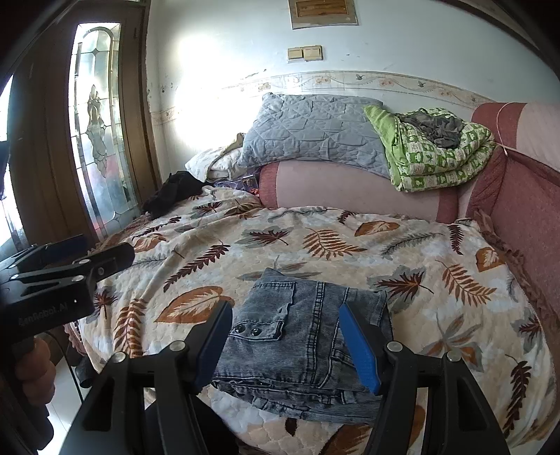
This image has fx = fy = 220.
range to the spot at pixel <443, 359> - 6 cm.
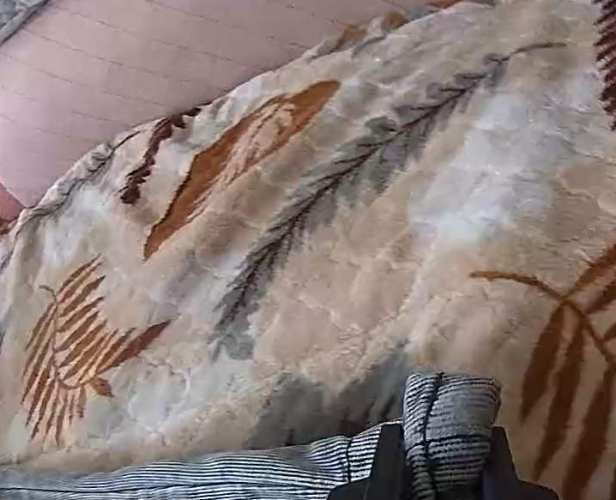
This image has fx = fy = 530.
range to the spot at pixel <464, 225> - 23 cm.
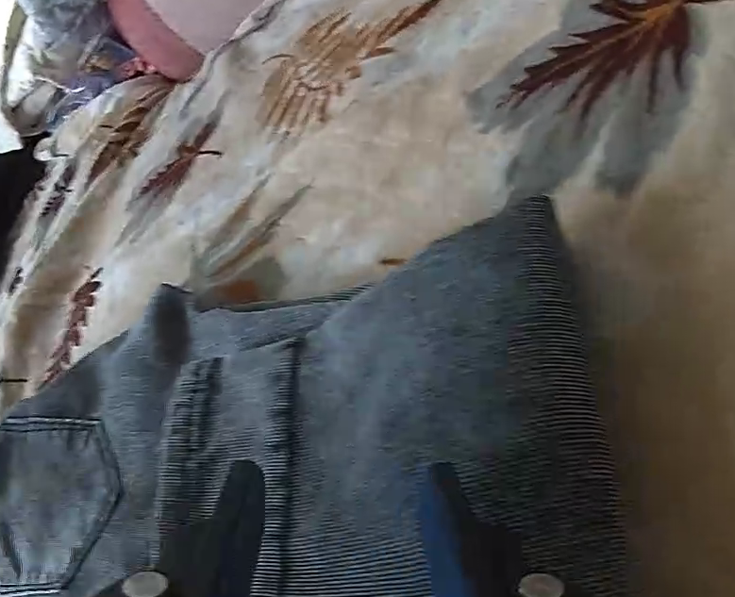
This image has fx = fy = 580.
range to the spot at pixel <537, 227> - 16 cm.
